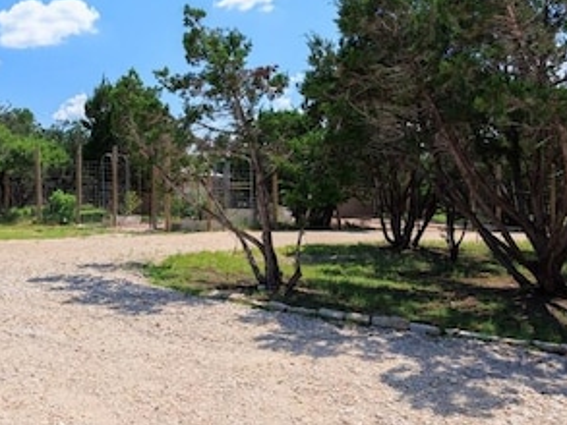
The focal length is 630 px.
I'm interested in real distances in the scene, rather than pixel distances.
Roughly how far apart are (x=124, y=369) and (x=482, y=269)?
9.14m

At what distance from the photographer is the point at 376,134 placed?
911cm

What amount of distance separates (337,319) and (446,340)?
1.19m

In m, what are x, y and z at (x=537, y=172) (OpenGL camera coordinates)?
(3.43, 0.57, -9.76)

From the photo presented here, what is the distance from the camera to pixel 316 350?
6.00m

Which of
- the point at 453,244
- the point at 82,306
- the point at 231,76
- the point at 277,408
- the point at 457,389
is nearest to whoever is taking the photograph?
the point at 277,408

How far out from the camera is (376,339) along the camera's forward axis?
6656 millimetres

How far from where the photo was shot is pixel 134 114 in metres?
9.53

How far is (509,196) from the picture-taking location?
10.5 metres

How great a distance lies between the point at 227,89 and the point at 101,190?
52.2ft

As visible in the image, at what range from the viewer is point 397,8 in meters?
7.82

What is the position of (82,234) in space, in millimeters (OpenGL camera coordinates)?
(-5548, -630, -16729)

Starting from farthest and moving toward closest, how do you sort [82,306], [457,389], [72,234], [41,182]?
[41,182] > [72,234] > [82,306] > [457,389]

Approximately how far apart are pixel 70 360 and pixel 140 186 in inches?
750

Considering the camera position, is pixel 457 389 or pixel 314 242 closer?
pixel 457 389

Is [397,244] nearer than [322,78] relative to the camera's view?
No

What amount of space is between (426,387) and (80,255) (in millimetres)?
8614

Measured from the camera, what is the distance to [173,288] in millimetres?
8897

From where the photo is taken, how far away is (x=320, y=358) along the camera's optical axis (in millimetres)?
5735

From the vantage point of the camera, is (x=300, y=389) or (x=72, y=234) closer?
(x=300, y=389)

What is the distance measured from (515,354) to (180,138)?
5470 mm

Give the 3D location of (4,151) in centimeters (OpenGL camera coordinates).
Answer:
(-1007, 221, -2136)

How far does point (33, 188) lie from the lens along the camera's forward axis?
22.9m
